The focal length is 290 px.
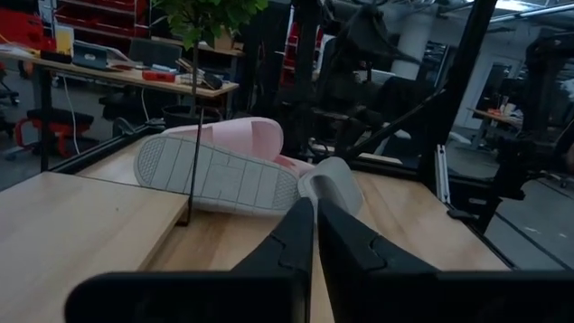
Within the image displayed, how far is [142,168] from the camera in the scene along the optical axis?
434 millimetres

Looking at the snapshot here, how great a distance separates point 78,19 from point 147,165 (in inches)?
170.08

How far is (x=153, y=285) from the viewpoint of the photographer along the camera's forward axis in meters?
0.04

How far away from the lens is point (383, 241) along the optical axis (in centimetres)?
7.1

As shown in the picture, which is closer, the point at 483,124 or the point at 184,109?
the point at 184,109

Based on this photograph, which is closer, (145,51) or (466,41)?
(466,41)

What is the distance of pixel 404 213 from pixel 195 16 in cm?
53.5

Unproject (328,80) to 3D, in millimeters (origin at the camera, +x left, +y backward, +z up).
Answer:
(-70, -492, 136)

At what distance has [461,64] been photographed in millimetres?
676

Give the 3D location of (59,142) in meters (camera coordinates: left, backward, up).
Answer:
(1.901, -2.428, 0.158)

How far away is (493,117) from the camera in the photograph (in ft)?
15.45

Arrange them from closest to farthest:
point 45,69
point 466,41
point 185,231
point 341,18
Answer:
point 185,231
point 341,18
point 466,41
point 45,69

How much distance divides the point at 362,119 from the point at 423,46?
4486 millimetres

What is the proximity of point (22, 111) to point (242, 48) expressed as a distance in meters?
2.83

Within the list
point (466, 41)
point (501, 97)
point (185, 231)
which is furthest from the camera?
point (501, 97)

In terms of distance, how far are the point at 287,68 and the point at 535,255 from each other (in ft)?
11.96

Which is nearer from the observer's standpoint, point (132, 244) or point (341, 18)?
point (132, 244)

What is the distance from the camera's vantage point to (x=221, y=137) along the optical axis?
0.53 metres

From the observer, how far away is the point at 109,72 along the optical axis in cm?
202.5

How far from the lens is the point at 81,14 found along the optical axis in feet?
11.74

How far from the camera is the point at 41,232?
0.29 m

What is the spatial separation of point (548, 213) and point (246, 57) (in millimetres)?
4355

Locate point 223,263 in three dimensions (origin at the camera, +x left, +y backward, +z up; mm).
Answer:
(77, -356, -125)
